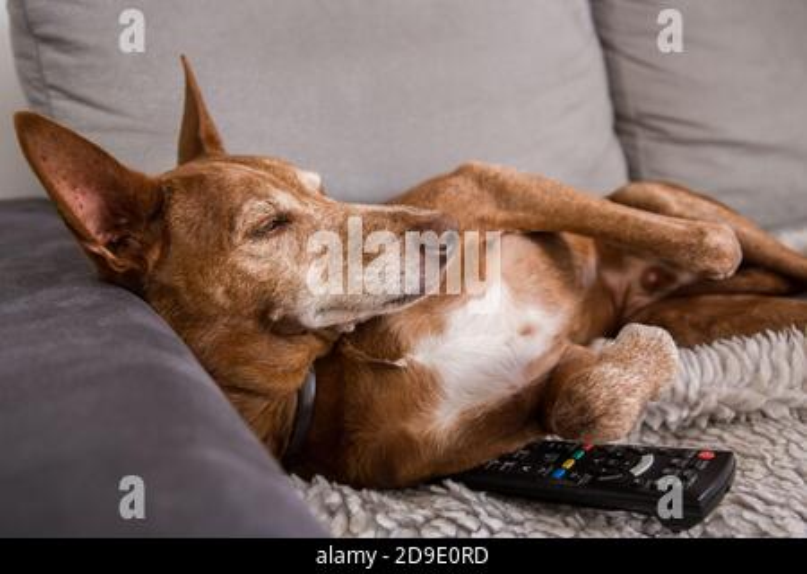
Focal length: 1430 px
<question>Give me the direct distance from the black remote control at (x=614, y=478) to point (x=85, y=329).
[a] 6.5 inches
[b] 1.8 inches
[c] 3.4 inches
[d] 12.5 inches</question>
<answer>[d]</answer>
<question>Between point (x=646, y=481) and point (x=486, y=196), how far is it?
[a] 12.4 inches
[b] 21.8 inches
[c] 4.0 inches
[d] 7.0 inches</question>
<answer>[a]</answer>
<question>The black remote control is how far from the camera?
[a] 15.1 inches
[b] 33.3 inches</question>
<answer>[b]</answer>
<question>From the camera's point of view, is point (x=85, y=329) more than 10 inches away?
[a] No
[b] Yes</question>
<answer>[b]</answer>
